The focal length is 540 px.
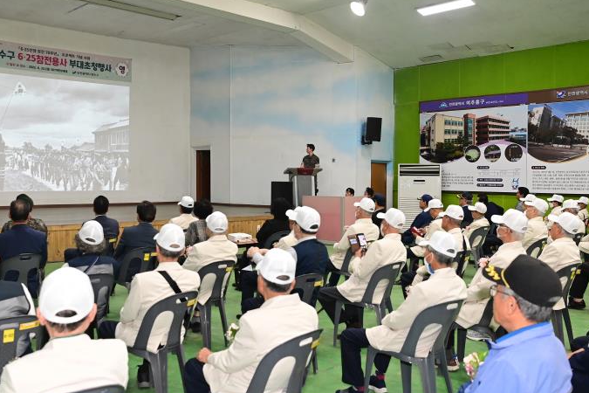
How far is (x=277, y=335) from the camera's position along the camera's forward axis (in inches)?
96.2

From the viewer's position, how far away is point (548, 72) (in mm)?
11865

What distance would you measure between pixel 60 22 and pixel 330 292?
36.9ft

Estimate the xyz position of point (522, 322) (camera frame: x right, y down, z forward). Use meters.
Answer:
(0.75, 0.42, 1.84)

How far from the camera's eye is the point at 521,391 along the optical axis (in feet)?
5.60

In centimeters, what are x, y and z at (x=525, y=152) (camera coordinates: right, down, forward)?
(506, -97, 1219)

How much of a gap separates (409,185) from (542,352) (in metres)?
12.0

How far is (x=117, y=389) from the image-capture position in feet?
5.83

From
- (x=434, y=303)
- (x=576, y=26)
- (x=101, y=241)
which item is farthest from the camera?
(x=576, y=26)

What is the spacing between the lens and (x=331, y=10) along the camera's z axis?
11481mm

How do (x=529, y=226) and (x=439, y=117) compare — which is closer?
(x=529, y=226)

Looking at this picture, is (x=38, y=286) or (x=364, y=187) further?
(x=364, y=187)

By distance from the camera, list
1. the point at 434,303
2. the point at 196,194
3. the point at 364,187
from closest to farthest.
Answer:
1. the point at 434,303
2. the point at 364,187
3. the point at 196,194

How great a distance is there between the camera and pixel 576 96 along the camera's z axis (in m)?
11.5

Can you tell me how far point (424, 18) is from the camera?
11.3 m

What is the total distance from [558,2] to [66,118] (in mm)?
11133

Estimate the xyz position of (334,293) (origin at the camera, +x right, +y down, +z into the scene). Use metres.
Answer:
(0.33, 0.80, 4.52)

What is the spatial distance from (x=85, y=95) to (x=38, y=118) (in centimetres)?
132

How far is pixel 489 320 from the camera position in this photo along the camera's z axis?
3.94 metres

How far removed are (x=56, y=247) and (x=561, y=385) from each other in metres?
8.41

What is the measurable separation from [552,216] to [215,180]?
10302 millimetres

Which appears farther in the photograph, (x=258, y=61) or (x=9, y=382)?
(x=258, y=61)

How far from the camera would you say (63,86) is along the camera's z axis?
43.6 ft
